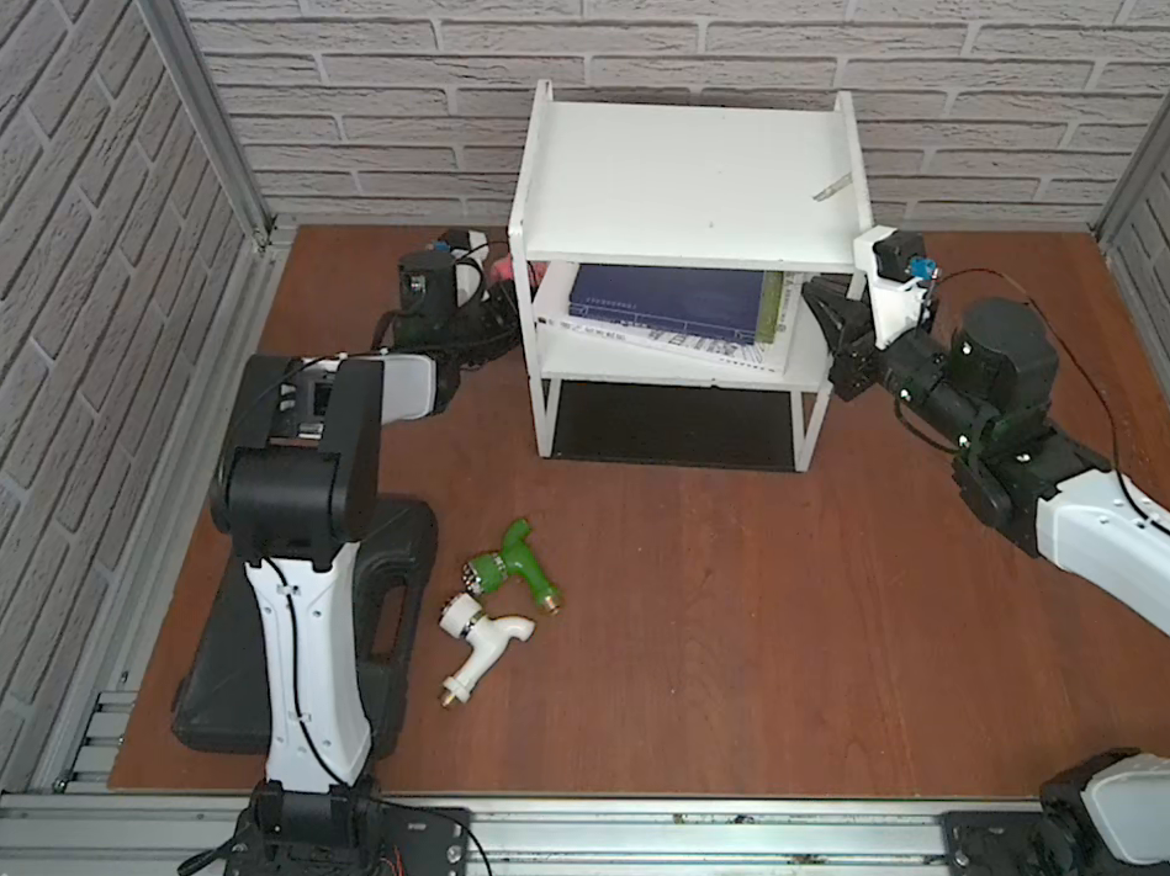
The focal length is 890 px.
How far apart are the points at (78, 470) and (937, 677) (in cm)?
86.0
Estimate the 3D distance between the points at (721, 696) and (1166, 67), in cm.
88.6
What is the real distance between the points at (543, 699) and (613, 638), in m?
0.086
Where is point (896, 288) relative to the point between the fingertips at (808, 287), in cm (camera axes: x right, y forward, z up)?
4.3, -12.7, -0.4
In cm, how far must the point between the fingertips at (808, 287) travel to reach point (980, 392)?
20.2
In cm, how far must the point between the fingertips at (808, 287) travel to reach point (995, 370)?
21.3
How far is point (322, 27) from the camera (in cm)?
103.5
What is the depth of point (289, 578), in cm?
59.3
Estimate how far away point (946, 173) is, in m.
1.204
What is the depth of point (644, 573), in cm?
92.1
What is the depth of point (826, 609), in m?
0.901
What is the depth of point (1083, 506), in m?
0.579
